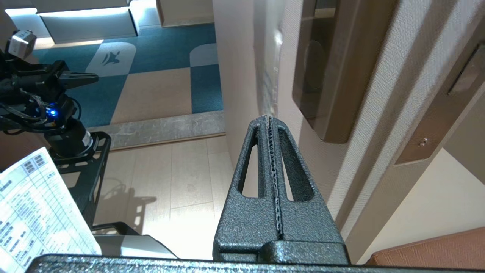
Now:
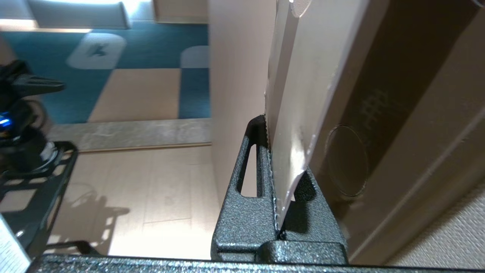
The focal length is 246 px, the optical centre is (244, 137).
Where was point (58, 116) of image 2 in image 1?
[83, 121]
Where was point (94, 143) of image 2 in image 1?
[118, 142]
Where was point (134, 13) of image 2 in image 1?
[141, 20]
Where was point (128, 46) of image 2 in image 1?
[138, 51]
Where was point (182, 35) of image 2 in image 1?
[188, 36]
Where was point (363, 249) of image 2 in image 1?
[329, 120]
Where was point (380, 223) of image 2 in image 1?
[333, 93]
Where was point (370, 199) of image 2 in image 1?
[326, 80]
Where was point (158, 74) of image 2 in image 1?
[170, 74]
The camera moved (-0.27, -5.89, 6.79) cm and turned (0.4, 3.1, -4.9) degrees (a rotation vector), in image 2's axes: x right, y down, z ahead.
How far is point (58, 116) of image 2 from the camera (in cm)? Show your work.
Same point in image 1: (83, 121)
Lens distortion: small
Without the rotation = (83, 121) rotated by (-0.4, -3.1, 4.9) degrees = (65, 107)
Shift in y = 107 - 116 = -9 px, too small to triangulate
Depth ≈ 146.5 cm
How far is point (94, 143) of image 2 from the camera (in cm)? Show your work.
Same point in image 1: (118, 142)
Lens distortion: small
Without the rotation = (118, 142) rotated by (-0.4, -3.1, 4.9) degrees = (101, 132)
Shift in y = 132 - 143 = -11 px
Pixels from centre = 132 - 137 = -5 px
Depth = (focal length * move down - pixels from centre * move ahead) / shift = (246 * (-5.89) - (-5) * 6.79) / (-11) = (-1448.94 - (-33.95)) / (-11) = -1414.99 / (-11) = 128.6 cm
